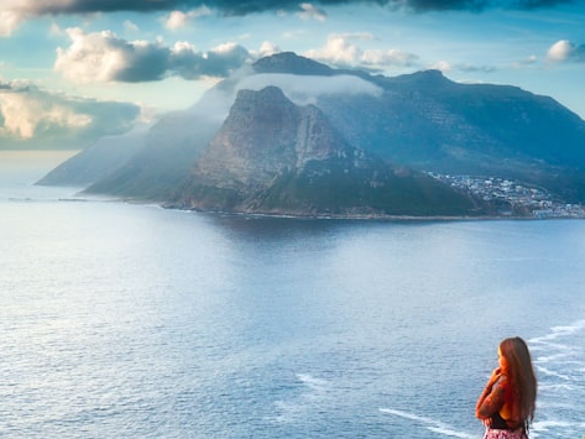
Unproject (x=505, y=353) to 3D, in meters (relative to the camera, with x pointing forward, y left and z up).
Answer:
(12.87, -3.46, -2.17)

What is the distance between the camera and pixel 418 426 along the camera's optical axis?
3004 inches

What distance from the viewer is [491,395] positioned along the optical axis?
12991 millimetres

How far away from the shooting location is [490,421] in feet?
43.5

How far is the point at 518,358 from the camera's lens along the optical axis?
41.8ft

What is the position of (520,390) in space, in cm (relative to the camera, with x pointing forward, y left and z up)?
(1287, -371, -278)

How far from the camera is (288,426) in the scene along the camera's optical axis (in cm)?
7837

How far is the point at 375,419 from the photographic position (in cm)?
7851

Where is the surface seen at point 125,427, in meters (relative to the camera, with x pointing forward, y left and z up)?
(80.29, 16.19, -20.36)

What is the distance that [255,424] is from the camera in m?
79.0

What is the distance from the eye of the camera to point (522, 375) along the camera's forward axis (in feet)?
42.0

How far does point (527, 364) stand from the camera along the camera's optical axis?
1292 centimetres
